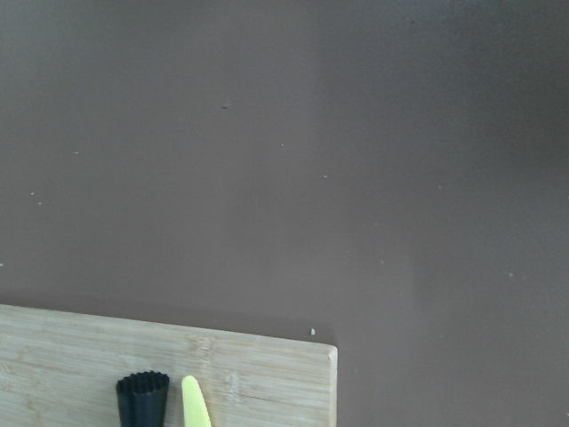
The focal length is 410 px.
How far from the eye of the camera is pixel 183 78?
291 mm

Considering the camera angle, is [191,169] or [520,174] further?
[191,169]

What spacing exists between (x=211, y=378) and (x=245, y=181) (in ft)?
0.427

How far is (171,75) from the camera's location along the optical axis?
0.294 m

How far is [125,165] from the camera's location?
307 millimetres

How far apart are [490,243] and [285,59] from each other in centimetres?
16.7

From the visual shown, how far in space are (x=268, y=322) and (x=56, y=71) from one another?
10.17 inches

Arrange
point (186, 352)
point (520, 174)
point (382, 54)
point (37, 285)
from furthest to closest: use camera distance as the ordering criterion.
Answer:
1. point (37, 285)
2. point (186, 352)
3. point (382, 54)
4. point (520, 174)

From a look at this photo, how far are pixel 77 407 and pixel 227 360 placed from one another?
5.11 inches

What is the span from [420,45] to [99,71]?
23.3 centimetres

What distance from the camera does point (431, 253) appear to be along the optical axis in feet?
0.784

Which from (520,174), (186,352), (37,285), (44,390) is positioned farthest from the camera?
(37,285)

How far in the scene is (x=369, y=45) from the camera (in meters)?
0.250

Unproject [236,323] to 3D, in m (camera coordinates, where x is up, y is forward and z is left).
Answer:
(-0.075, 0.277, 0.033)

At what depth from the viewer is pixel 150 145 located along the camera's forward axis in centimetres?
29.9

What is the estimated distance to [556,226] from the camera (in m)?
0.219

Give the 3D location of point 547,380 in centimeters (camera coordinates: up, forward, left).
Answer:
(-9.1, 22.0, -14.1)

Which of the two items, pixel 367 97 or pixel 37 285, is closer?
pixel 367 97

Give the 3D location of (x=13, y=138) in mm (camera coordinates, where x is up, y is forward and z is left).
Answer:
(62, 342, 227)

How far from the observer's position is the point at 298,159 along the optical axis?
0.867ft

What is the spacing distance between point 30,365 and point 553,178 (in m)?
0.376

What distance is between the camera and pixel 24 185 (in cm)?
33.9

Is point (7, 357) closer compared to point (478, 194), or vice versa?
point (478, 194)
